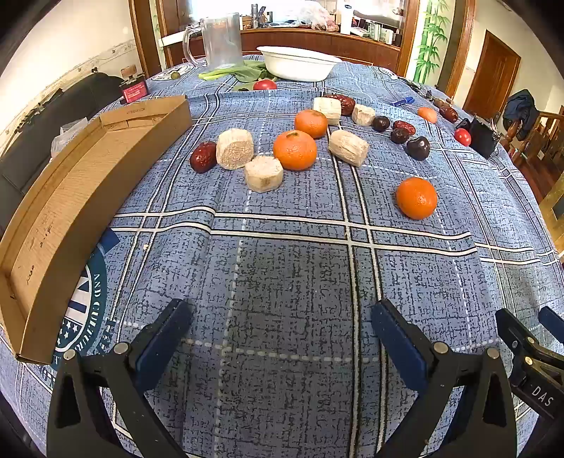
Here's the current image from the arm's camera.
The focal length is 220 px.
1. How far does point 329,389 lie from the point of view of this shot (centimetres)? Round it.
About 9 centimetres.
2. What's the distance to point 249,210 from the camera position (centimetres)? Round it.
Looks like 15 centimetres.
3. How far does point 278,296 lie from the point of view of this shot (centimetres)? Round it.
Approximately 12 centimetres.
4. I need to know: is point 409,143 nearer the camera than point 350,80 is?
yes
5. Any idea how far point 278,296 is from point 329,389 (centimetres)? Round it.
Somewhere around 6 centimetres.
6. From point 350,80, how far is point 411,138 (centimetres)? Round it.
roughly 21 centimetres
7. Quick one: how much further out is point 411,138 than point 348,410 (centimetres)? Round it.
Point 411,138 sits 14 centimetres further back.
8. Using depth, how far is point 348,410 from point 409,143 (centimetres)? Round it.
It comes to 25 centimetres.
